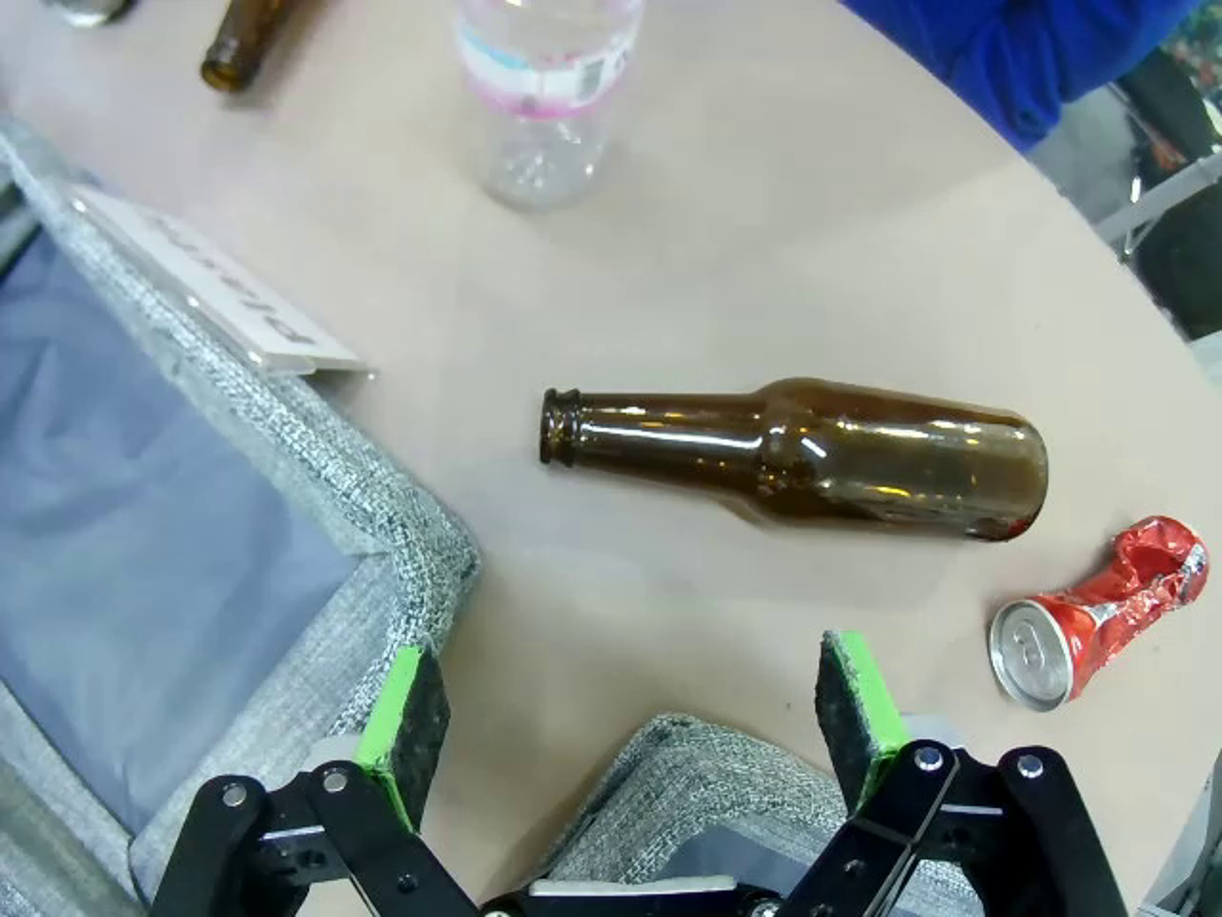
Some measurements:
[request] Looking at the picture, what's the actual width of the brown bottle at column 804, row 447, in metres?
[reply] Just about 0.050 metres.
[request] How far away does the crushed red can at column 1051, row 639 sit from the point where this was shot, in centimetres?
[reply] Roughly 23.5 centimetres from the viewpoint.
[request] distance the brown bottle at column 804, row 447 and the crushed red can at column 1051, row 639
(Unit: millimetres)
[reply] Roughly 137 millimetres in a straight line.
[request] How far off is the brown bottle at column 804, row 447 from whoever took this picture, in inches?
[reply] That's 8.8 inches.
